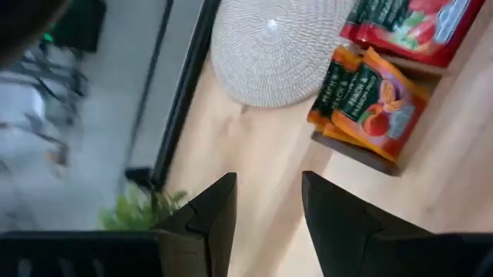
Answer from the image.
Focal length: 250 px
Centering the tool tip on the woven white disc calls for a sideways translation of two centimetres to the right.
To aim directly at the woven white disc, the end effector must shift, in its own camera frame, up.
The axial distance from the jaws to the woven white disc is twenty-two centimetres.
